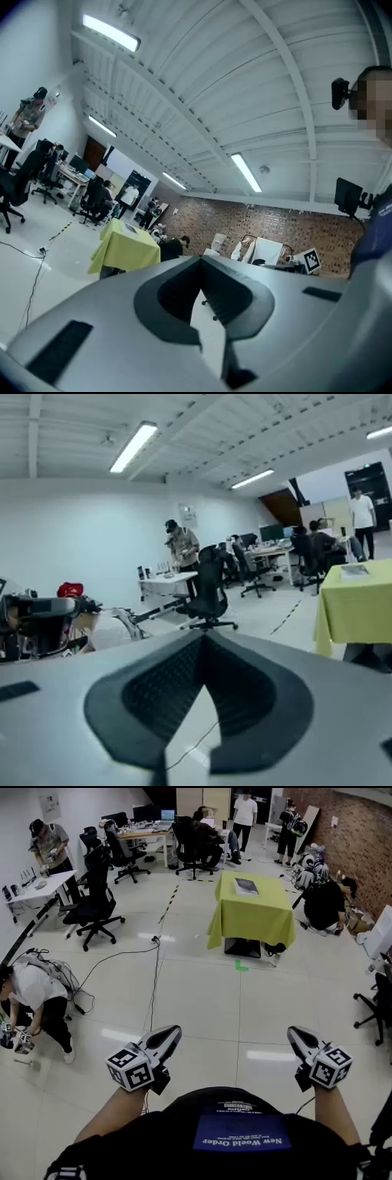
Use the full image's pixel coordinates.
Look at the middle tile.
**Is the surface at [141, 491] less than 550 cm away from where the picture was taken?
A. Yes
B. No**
A

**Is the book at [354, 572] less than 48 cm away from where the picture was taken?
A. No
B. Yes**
A

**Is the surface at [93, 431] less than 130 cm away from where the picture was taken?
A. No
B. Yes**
A

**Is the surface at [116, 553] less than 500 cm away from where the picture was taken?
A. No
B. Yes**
B

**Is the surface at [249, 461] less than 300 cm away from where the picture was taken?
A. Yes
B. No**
B

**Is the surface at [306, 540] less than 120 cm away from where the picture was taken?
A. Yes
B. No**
B

